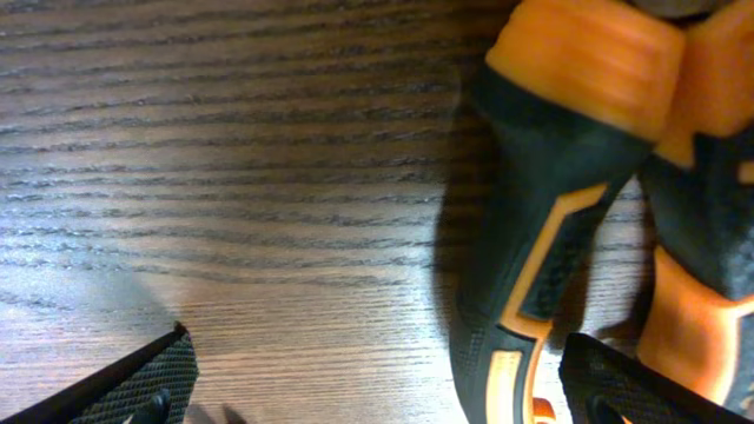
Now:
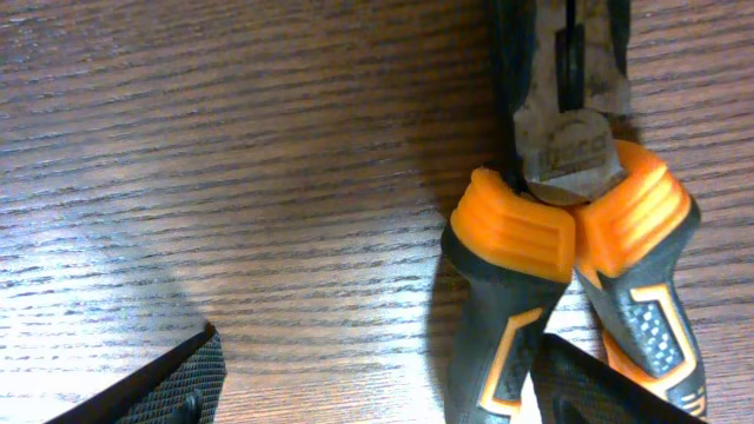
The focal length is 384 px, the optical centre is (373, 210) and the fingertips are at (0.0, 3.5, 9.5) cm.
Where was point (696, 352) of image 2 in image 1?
out of view
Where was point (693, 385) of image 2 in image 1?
out of view
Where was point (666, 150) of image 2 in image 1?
out of view
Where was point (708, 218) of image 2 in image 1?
out of view
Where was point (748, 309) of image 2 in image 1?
out of view
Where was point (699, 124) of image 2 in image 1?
out of view
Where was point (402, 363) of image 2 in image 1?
[402, 278]
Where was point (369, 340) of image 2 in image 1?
[364, 247]
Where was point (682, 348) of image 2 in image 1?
out of view
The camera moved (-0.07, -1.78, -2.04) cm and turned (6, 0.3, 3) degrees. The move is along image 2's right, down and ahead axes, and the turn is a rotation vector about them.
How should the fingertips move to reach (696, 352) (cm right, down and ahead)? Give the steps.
Same point in image 1: out of view, so can't triangulate
Depth by eye ≈ 7.8 cm
Right of the camera = (x - centre x) * depth / focal length = (696 - 373) * 7.8 / 384 = 6.6 cm
Down from the camera = (y - centre y) * depth / focal length = (352 - 210) * 7.8 / 384 = 2.9 cm
From the fingertips = (right, down, depth) - fingertips = (6.6, 2.9, 7.8) - (0.0, 3.5, 9.5) = (6.6, -0.6, -1.7) cm
Between the fingers? no
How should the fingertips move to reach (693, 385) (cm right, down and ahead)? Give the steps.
Same point in image 1: out of view, so can't triangulate
Depth by eye ≈ 8.0 cm
Right of the camera = (x - centre x) * depth / focal length = (693 - 373) * 8.0 / 384 = 6.7 cm
Down from the camera = (y - centre y) * depth / focal length = (385 - 210) * 8.0 / 384 = 3.6 cm
From the fingertips = (right, down, depth) - fingertips = (6.7, 3.6, 8.0) - (0.0, 3.5, 9.5) = (6.7, 0.1, -1.5) cm
Between the fingers? no
